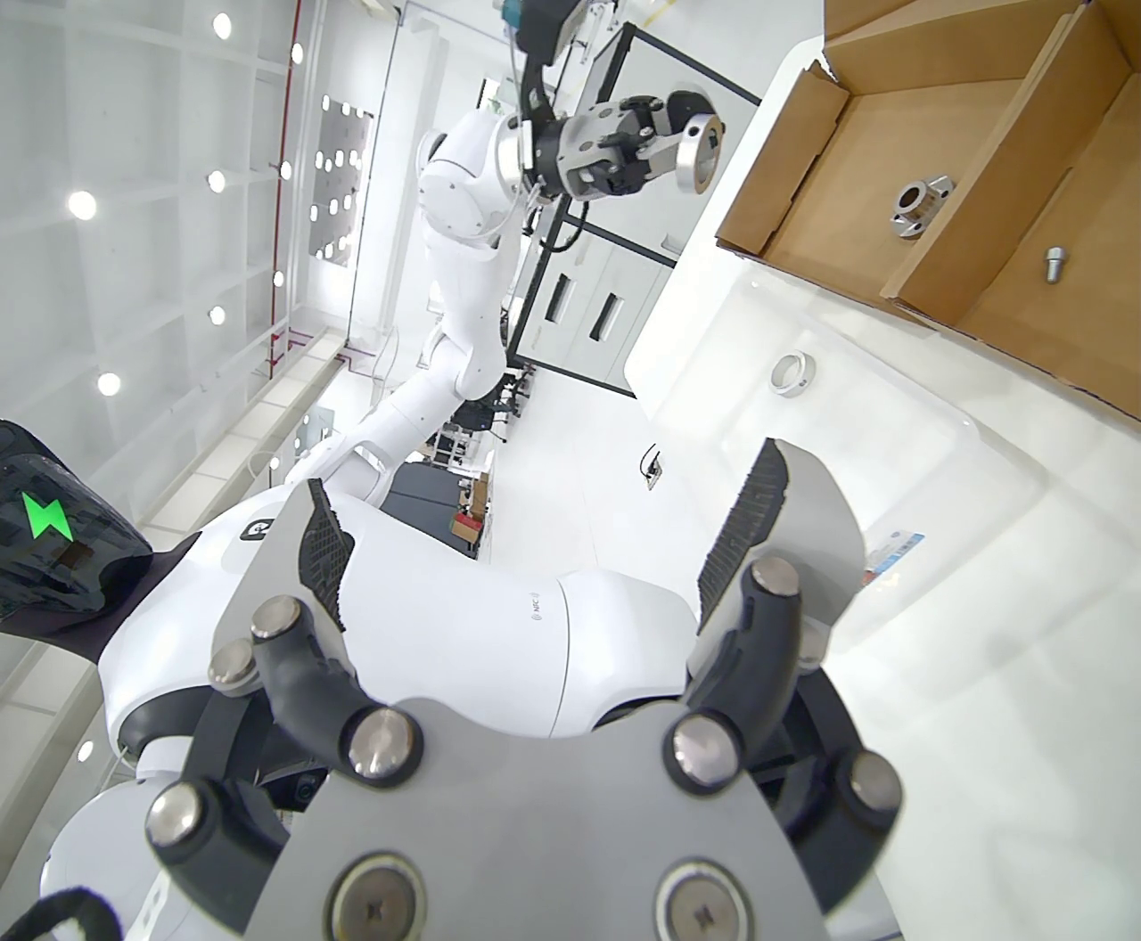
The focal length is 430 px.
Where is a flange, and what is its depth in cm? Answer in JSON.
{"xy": [915, 206], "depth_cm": 33.8}
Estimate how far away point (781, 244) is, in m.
0.525
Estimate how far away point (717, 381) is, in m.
0.594
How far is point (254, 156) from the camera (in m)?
5.402
